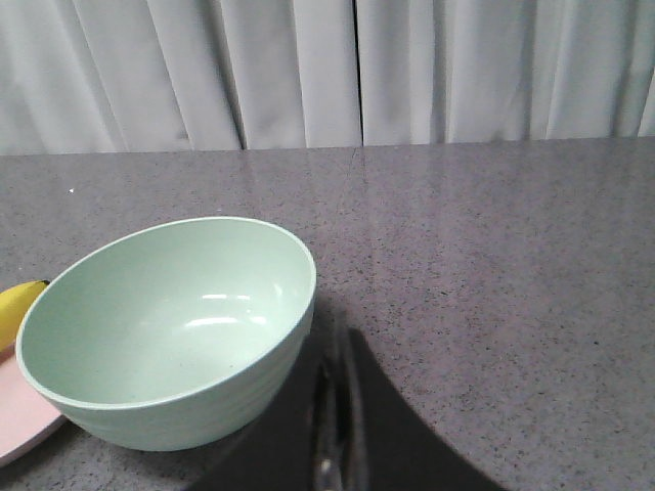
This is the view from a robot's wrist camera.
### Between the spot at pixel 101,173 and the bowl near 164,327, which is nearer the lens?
The bowl near 164,327, it seems.

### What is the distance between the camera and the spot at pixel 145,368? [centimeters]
It's roughly 39.9 cm from the lens.

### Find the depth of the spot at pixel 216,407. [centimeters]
I'd estimate 28.7 cm.

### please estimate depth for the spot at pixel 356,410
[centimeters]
8.1 cm.

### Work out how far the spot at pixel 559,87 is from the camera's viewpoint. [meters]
0.691 m from the camera.

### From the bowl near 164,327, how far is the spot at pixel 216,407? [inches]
Roughly 6.4 in in a straight line.

